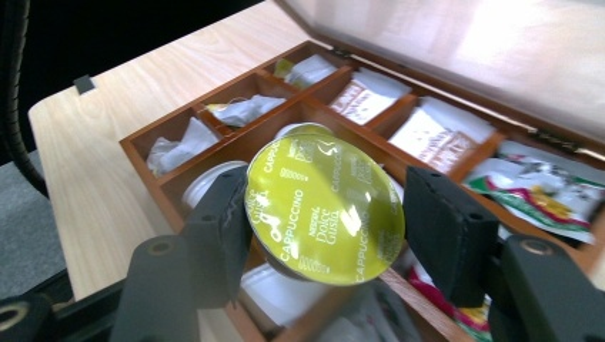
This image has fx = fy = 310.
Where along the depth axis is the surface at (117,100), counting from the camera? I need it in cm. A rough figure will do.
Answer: 38
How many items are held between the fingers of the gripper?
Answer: One item is held between the fingers of the gripper.
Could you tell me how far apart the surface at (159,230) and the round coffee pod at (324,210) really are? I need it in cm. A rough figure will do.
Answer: 20
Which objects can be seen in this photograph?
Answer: The photograph shows a coffee capsule, a black gripper, a compartmented wooden box, several packets and a light wooden table.
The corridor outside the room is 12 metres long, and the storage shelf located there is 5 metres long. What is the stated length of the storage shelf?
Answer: The storage shelf is stated to be 5 metres long.
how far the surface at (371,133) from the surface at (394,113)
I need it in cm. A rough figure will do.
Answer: 3
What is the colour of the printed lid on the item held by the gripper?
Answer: The printed lid is yellowish green.
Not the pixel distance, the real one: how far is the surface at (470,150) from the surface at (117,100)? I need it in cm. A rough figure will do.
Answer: 38
